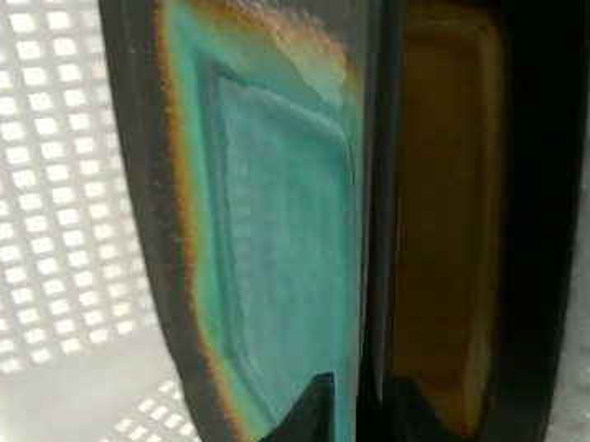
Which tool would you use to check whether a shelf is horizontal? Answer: A spirit level
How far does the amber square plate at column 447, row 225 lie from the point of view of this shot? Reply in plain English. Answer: From the lens, the amber square plate at column 447, row 225 is about 20.9 centimeters away.
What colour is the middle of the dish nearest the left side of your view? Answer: Mint green or turquoise
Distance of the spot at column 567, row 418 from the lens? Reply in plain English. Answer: Relative to the camera, the spot at column 567, row 418 sits at a depth of 21.3 centimeters.
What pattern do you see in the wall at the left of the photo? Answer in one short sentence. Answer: It has a grid of small, roughly square holes.
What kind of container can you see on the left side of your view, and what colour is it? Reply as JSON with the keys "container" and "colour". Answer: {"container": "basket or rack", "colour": "white"}
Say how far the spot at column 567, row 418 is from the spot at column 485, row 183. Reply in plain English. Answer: The vector from the spot at column 567, row 418 to the spot at column 485, row 183 has a length of 8.9 centimeters.
